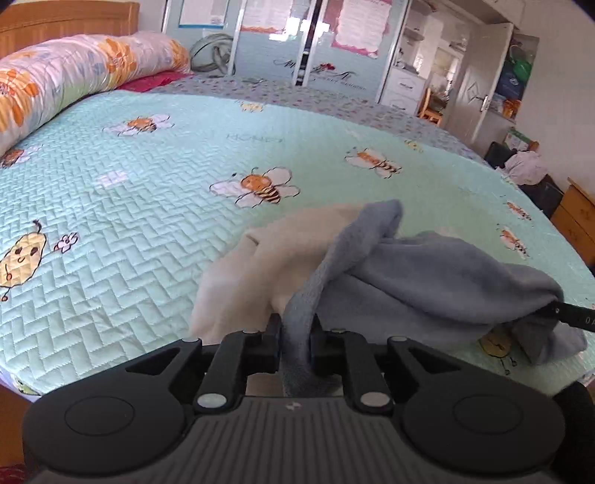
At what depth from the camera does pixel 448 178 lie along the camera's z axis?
0.69 meters

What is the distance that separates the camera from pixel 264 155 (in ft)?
1.65

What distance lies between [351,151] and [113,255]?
0.56 metres

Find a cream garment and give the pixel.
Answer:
(260, 268)

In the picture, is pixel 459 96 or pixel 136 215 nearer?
pixel 136 215

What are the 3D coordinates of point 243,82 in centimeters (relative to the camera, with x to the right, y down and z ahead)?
(-25.4, -85.3, 119.0)

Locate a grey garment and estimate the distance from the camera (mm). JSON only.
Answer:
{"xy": [428, 276], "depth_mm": 187}

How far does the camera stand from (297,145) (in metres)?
0.58

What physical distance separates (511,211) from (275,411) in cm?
92.2

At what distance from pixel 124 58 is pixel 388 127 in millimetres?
1073

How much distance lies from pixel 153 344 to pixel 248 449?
181 mm

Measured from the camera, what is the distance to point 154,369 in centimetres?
7.5

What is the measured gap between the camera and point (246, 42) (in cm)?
184.7

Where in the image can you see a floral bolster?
[74,75]

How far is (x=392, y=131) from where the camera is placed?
3.248 ft

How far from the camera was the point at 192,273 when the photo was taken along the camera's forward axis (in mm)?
257

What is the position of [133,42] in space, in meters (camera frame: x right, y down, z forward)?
(-0.617, -0.808, 0.699)

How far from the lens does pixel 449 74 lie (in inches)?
96.09

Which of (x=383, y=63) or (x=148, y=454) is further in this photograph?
(x=383, y=63)

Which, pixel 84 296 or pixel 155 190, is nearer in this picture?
pixel 84 296
